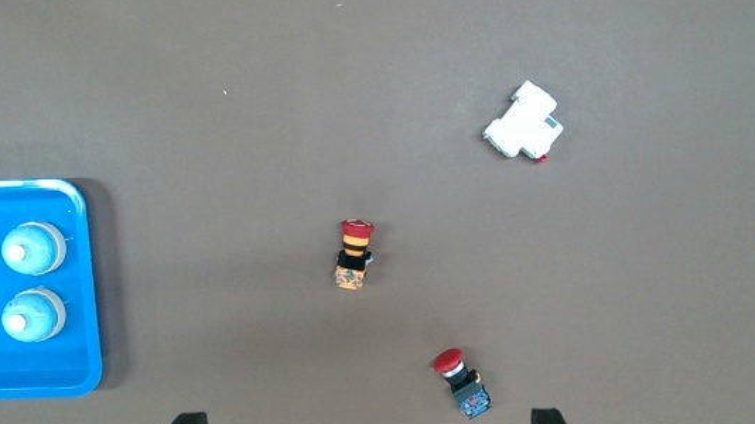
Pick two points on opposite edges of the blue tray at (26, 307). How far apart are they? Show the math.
Real size ≈ 26.1 cm
Opposite edges: (26, 181), (26, 397)
Apparent size = 397 - 181 = 216 px
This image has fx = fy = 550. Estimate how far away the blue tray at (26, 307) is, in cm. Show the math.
Distance = focal length * real size / apparent size = 550 * 26.1 / 216 = 66.5 cm
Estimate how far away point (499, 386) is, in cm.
67.1
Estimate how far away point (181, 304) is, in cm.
67.1
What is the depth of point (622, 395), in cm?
66.8
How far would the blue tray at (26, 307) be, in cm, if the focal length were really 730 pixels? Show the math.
Distance = focal length * real size / apparent size = 730 * 26.1 / 216 = 88.2 cm
